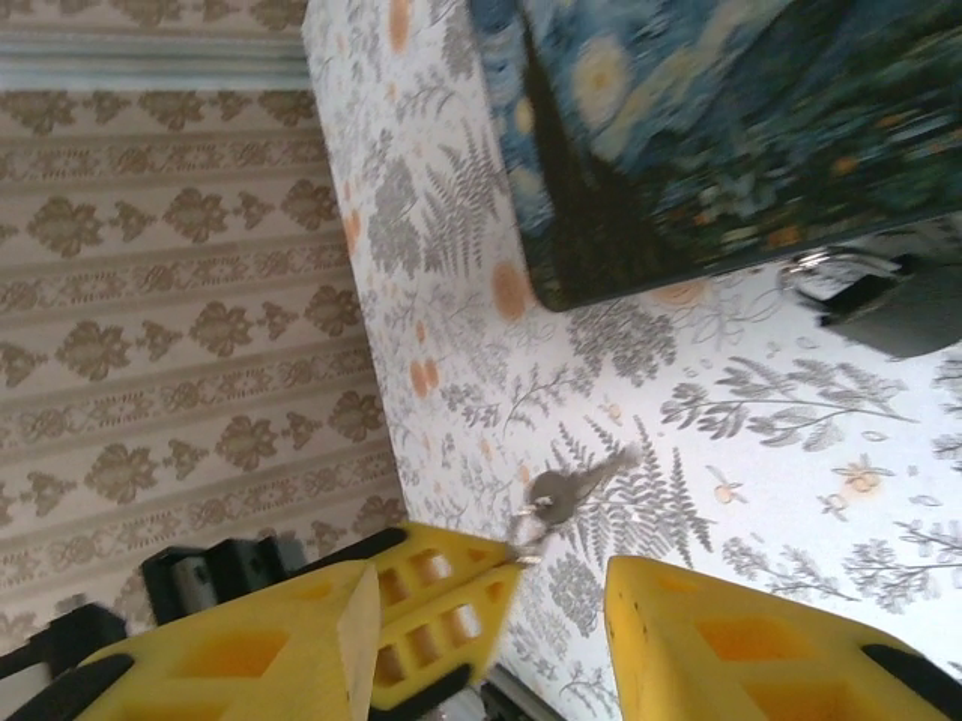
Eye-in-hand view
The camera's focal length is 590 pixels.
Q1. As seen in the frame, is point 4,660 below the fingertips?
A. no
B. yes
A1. B

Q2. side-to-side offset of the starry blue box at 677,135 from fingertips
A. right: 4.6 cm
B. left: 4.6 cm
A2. A

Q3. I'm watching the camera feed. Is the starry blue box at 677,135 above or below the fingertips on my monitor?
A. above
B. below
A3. A

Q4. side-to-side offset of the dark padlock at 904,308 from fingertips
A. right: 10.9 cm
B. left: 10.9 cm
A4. A

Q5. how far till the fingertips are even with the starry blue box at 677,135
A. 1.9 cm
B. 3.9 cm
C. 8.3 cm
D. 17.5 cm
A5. C

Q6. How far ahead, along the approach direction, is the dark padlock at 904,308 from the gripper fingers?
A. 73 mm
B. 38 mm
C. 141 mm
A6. A

